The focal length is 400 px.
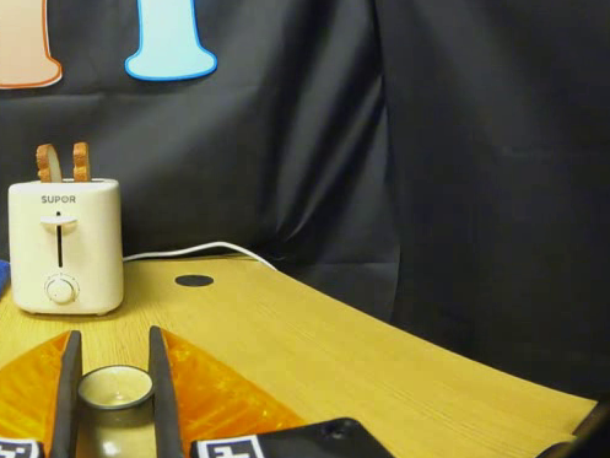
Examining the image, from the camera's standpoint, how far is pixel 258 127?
79.0 cm

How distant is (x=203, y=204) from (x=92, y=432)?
2.349 ft

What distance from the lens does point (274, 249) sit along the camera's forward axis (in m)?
0.882

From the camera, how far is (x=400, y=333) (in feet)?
1.434

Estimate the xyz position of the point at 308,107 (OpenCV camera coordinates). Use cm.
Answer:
(2.0, -29.0, 82.8)

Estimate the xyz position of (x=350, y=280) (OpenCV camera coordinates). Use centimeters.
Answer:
(11.0, 13.1, 90.1)

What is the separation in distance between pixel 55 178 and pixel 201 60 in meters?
0.447

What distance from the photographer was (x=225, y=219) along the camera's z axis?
0.813 metres

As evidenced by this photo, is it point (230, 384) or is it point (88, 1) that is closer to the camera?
point (230, 384)

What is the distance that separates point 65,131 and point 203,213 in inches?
13.54

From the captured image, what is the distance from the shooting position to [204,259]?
78.3 centimetres

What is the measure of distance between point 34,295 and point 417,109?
0.784m

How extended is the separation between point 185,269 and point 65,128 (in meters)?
0.403

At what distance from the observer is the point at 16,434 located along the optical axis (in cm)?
6.5

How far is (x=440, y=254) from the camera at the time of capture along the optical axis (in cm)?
78.8

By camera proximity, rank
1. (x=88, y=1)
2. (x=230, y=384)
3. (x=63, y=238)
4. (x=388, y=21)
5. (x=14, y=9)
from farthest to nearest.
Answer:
(x=388, y=21) → (x=88, y=1) → (x=14, y=9) → (x=63, y=238) → (x=230, y=384)

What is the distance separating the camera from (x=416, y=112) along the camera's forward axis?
792mm

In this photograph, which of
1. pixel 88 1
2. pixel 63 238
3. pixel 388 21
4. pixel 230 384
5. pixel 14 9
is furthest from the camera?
pixel 388 21

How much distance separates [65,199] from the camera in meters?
0.377

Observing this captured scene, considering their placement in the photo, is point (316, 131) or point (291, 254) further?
point (291, 254)

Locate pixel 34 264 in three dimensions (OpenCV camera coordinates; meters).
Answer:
(-0.304, 0.059, 0.376)

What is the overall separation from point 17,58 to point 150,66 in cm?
28.3
